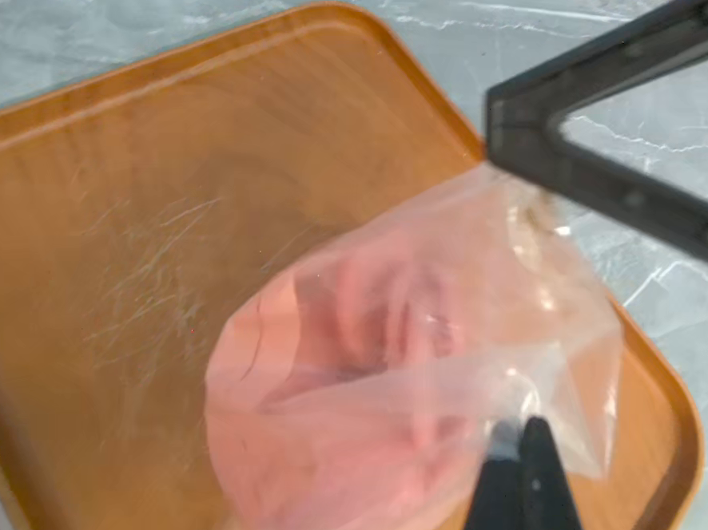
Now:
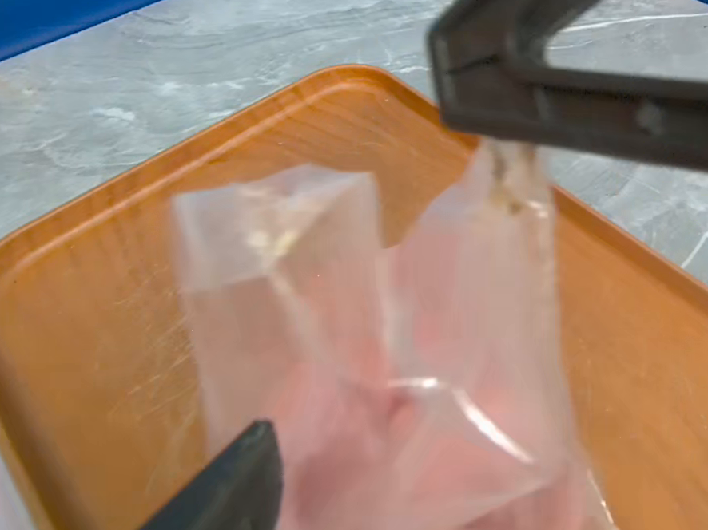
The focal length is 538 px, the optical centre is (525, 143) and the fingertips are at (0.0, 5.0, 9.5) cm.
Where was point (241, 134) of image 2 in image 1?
[219, 57]
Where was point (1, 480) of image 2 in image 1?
out of view
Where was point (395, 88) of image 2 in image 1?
[390, 43]
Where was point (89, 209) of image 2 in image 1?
[41, 114]
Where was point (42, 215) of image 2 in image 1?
out of view
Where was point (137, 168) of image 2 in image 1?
[99, 77]
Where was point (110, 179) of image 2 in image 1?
[67, 81]
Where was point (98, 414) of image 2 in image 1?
[50, 358]
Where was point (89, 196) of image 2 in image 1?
[43, 101]
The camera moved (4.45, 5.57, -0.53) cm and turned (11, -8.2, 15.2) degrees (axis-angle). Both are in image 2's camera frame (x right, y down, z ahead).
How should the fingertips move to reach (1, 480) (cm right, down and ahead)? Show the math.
Same point in image 1: out of view, so can't triangulate
Estimated depth ≈ 18.4 cm
Right of the camera ≈ -17.9 cm
Down from the camera ≈ 10.8 cm
Offset = (right, down, depth) - fingertips = (-17.9, 10.8, 18.4) - (0.0, 5.0, 9.5) = (-17.9, 5.8, 8.9) cm
If I closed now, would that point be between the fingertips? no
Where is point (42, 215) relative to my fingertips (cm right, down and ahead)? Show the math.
Same point in image 1: out of view, so can't triangulate
Estimated depth ≈ 24.7 cm
Right of the camera ≈ -22.1 cm
Down from the camera ≈ 3.1 cm
Offset = (right, down, depth) - fingertips = (-22.1, 3.1, 24.7) - (0.0, 5.0, 9.5) = (-22.1, -1.9, 15.2) cm
If I closed now, would that point be between the fingertips? no
